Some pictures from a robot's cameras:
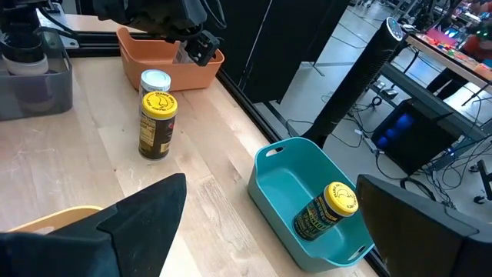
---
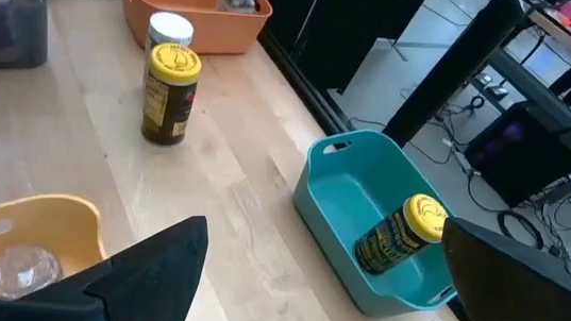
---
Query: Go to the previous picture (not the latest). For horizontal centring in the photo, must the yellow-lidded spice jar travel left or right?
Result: right
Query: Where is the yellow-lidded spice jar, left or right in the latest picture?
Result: left
